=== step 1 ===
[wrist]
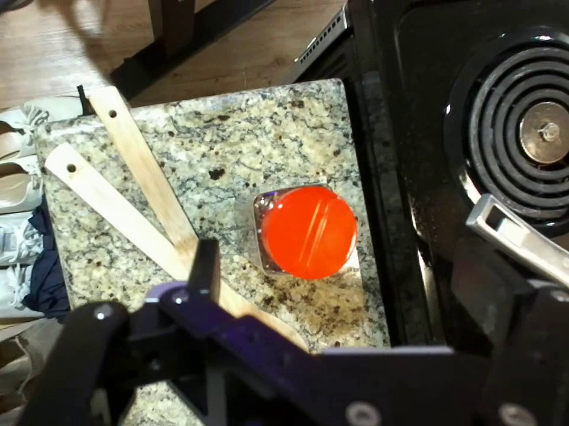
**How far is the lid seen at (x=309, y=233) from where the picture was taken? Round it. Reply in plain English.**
Approximately 0.25 metres.

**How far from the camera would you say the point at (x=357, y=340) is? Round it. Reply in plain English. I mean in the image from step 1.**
Its depth is about 0.42 metres.

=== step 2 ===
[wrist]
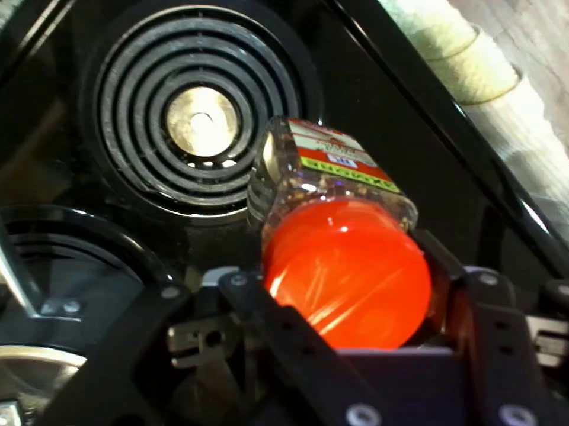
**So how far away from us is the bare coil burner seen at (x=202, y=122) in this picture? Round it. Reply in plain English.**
The depth is 0.33 metres.

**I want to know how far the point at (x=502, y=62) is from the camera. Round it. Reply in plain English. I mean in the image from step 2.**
Close to 0.42 metres.

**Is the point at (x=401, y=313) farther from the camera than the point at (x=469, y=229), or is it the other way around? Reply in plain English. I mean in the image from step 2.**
Probably the point at (x=469, y=229).

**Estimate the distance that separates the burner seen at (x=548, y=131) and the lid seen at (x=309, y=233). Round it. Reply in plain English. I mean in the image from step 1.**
Just about 0.26 metres.

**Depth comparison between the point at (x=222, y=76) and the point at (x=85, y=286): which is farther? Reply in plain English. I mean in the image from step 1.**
The point at (x=222, y=76) is further away.

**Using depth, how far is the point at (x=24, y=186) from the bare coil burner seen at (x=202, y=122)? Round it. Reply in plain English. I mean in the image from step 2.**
That's roughly 0.15 metres.

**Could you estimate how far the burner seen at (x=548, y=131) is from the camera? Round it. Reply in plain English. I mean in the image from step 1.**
Looks like 0.39 metres.

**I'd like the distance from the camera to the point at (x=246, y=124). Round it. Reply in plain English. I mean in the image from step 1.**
Around 0.39 metres.

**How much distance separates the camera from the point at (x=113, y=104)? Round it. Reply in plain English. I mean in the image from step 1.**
I'd estimate 0.37 metres.

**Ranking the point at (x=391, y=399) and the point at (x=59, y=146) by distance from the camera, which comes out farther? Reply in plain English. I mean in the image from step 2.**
The point at (x=59, y=146) is the more distant one.

